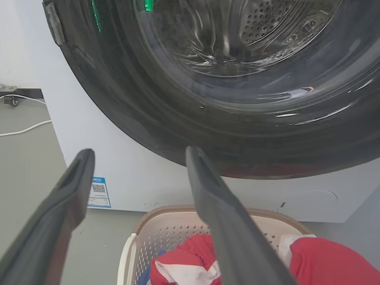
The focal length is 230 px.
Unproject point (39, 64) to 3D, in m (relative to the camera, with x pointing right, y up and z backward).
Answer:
(-0.214, 0.112, -0.297)

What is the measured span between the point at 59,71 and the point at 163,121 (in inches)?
6.57

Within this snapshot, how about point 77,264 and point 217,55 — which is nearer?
point 217,55

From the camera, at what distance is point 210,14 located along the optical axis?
0.32m

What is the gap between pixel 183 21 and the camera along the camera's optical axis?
0.32 m

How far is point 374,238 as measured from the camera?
58.5cm

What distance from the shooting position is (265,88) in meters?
0.36

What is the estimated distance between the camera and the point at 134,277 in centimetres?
34.0

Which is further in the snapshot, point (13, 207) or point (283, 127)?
point (13, 207)

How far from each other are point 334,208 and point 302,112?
0.993ft

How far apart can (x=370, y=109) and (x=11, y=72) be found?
1.18m

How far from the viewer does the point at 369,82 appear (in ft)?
1.04

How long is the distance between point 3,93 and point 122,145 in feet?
2.96

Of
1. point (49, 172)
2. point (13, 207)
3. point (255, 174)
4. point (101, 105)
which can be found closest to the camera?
point (101, 105)

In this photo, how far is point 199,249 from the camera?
0.39m

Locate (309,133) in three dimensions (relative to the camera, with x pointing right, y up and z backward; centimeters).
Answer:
(16.4, 1.3, -35.0)

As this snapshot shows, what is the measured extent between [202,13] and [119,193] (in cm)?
37.7

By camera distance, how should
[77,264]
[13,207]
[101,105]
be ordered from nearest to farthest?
[101,105]
[77,264]
[13,207]

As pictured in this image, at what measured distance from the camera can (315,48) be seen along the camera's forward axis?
35.1cm

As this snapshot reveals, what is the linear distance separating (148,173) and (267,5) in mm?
329

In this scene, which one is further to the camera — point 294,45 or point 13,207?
point 13,207

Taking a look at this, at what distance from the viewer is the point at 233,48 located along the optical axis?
351mm

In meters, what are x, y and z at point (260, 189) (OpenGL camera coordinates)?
(0.136, -0.093, -0.484)
